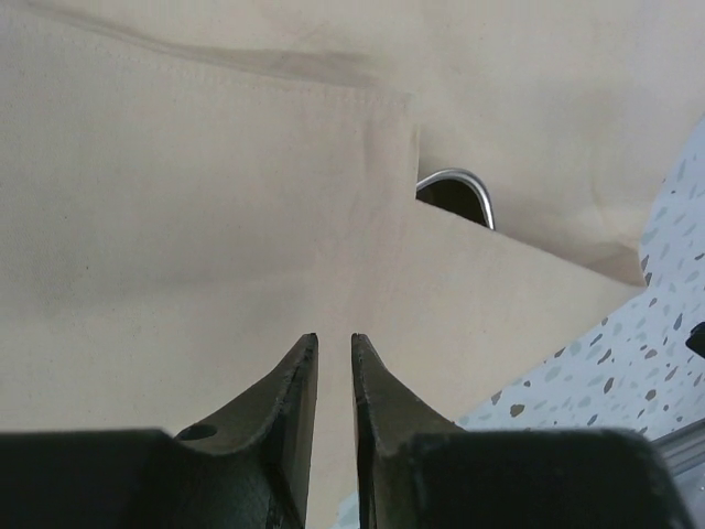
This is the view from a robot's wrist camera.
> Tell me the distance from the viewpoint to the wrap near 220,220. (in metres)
0.189 metres
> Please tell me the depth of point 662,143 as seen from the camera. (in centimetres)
32.7 centimetres
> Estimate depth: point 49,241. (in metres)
0.170 metres
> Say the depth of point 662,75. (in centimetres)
29.4 centimetres
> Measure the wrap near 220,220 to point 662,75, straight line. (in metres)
0.312 metres
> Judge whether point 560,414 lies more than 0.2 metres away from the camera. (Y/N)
Y
